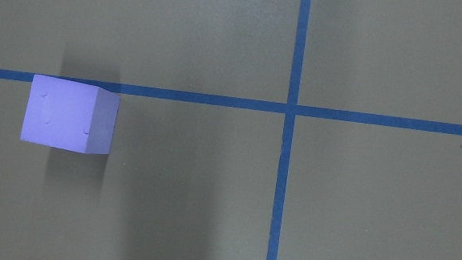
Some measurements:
Query: Hey, how wide's the blue block (millimetres)? Answer in JSON.
Result: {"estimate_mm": 81}
Query: Could you estimate how far the blue block is from the camera (millimetres)? Answer in JSON.
Result: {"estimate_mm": 323}
